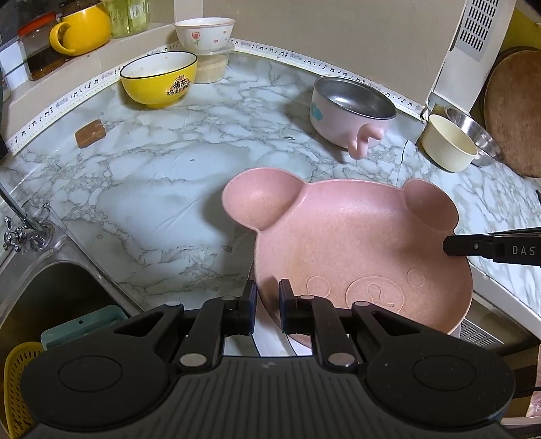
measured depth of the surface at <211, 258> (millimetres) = 227
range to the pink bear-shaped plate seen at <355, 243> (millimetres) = 207
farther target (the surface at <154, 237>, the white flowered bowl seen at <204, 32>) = white flowered bowl seen at <204, 32>
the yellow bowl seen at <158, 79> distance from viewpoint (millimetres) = 293
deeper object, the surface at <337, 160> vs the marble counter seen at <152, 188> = surface at <337, 160>
